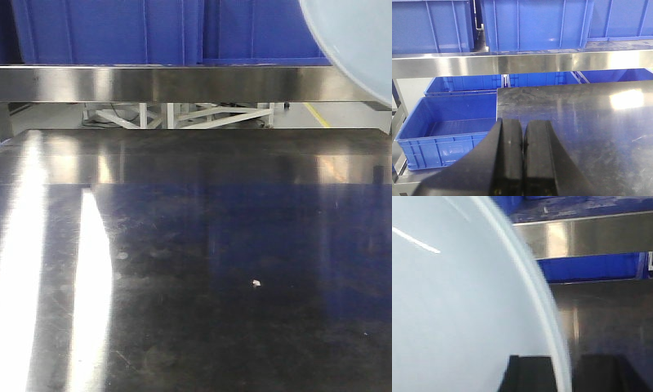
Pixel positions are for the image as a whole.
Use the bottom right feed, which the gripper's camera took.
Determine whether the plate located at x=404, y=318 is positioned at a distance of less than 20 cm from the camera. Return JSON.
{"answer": true}

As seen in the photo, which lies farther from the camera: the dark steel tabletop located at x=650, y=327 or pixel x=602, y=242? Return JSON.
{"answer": "pixel x=602, y=242"}

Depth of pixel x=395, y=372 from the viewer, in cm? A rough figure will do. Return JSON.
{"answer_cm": 16}

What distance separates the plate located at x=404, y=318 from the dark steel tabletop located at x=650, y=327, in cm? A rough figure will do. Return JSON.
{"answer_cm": 39}

